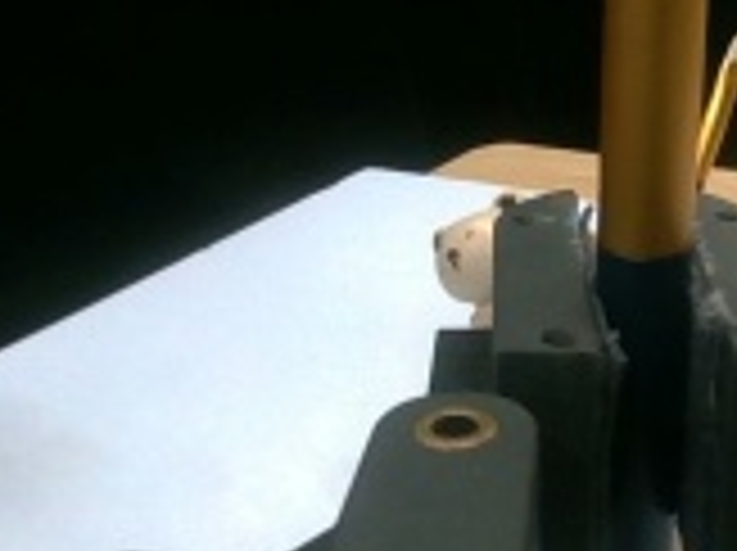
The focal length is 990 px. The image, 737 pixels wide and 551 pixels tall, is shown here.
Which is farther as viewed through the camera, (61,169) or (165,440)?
(61,169)

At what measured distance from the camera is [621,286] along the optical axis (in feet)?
0.294

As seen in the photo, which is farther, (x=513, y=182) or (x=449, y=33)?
(x=449, y=33)

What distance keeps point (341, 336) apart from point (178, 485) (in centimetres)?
10.4

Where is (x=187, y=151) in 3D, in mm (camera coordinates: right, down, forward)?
(-216, -153, 1286)

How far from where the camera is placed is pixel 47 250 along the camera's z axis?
119.4 centimetres

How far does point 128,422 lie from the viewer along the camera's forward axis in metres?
0.429

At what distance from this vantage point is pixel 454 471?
0.068 m

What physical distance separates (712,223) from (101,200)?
1.177 metres

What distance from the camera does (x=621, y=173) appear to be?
0.088m

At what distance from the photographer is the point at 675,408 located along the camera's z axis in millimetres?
92

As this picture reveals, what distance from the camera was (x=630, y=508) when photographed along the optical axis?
0.317ft

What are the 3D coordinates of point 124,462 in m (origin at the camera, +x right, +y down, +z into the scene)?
(-0.092, 0.073, 0.400)

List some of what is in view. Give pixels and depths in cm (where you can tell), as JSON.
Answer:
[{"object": "pen", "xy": [657, 15], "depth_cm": 8.3}, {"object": "bear", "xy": [472, 255]}]

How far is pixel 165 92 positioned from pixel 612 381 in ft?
4.009

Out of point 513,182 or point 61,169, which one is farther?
point 61,169

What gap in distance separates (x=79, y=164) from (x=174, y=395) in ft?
2.680

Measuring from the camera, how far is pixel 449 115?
1.549 m
